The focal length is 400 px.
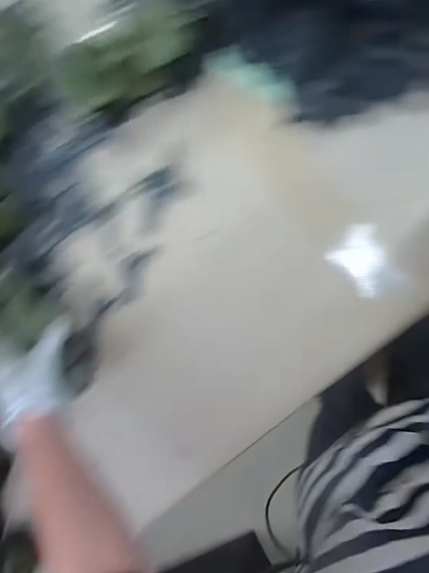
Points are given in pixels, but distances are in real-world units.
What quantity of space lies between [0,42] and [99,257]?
0.283 metres

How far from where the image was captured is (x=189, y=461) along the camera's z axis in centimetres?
55.3

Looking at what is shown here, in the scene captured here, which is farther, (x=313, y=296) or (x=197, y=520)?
(x=313, y=296)

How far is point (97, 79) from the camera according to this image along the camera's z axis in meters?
0.543

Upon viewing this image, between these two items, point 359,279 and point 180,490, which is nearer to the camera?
point 180,490

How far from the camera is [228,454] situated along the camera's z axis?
56.9cm

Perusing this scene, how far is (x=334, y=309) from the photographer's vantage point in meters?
0.615

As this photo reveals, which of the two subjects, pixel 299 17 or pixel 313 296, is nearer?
pixel 299 17

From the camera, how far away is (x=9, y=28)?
580 mm

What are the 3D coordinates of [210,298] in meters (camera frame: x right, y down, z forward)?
(-0.002, 0.021, 0.601)

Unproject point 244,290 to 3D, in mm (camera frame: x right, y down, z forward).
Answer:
(51, 8, 614)

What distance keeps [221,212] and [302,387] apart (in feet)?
0.969

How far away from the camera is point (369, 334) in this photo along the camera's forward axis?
1.955 ft

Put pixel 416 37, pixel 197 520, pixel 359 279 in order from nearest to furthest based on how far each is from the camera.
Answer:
pixel 416 37 < pixel 197 520 < pixel 359 279

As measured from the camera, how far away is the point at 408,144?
0.512 metres

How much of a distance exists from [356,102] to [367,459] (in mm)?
429

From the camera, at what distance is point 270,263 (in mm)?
615

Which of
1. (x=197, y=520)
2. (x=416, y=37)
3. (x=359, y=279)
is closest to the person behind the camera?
(x=416, y=37)

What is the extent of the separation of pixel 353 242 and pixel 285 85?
232mm

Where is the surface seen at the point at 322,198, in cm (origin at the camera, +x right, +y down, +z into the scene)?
(16.2, -12.6, 57.9)

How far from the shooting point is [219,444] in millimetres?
570

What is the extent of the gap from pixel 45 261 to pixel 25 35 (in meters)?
0.291

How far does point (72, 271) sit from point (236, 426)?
329mm
